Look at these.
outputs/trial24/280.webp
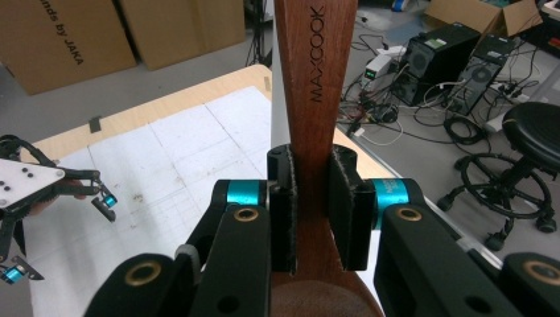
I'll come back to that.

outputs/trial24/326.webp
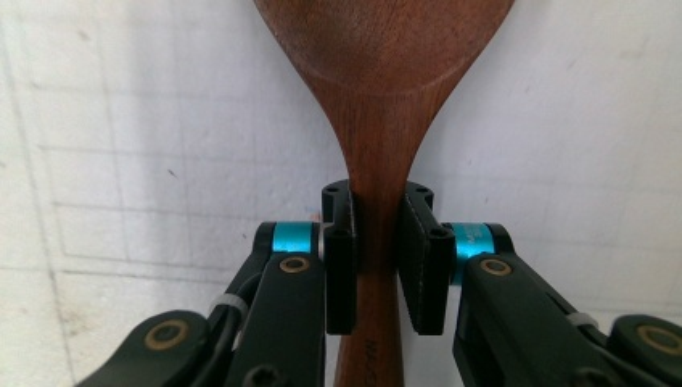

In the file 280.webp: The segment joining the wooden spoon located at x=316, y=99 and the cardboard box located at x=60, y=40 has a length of 6.5 ft.
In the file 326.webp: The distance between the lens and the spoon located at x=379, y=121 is 0.3 ft.
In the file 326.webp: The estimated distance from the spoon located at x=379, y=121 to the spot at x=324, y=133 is 0.1 ft.
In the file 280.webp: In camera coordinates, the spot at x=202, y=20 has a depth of 6.1 ft.
